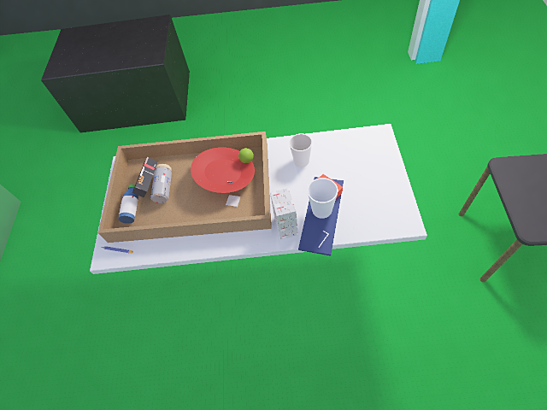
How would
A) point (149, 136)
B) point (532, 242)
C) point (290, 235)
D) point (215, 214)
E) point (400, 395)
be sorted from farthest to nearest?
point (149, 136)
point (400, 395)
point (532, 242)
point (215, 214)
point (290, 235)

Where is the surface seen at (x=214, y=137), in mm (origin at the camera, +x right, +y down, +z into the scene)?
(-233, -267, 1520)

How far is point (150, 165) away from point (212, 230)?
385 mm

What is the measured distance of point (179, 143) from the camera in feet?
5.024

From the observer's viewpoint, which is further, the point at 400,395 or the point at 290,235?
the point at 400,395

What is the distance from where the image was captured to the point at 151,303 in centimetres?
200.3

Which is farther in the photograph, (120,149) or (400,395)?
(400,395)

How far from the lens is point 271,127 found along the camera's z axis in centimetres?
259.6

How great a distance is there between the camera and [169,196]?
1477mm

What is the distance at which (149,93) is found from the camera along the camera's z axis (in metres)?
2.493

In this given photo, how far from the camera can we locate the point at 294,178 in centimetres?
146.7

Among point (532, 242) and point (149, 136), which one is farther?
point (149, 136)

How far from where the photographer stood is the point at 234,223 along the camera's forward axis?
1315 millimetres

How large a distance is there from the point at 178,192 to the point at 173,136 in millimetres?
1279

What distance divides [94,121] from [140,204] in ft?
4.985

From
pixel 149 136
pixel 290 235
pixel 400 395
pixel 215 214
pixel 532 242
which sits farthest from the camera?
pixel 149 136

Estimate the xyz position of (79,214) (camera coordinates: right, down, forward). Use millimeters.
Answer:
(-1194, 61, 2357)

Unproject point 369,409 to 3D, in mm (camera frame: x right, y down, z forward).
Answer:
(415, 883, 1649)

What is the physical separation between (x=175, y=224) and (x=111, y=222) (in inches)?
10.72

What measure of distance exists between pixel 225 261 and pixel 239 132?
95.0 cm

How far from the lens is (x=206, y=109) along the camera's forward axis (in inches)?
108.36

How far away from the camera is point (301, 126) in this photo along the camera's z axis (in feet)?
8.446

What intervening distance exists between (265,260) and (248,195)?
0.716m
